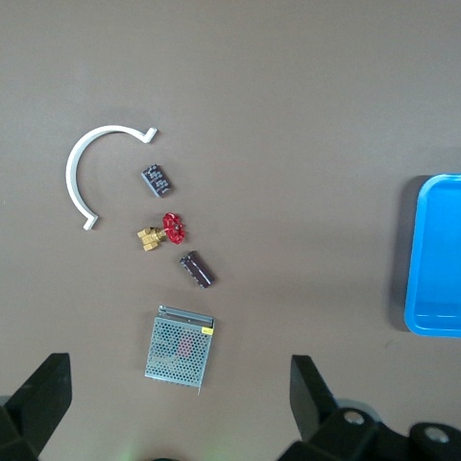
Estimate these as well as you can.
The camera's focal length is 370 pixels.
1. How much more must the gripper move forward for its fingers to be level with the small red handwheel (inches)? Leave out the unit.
17.0
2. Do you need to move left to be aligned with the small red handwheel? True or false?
true
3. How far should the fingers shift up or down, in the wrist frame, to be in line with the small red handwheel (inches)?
1.8 up
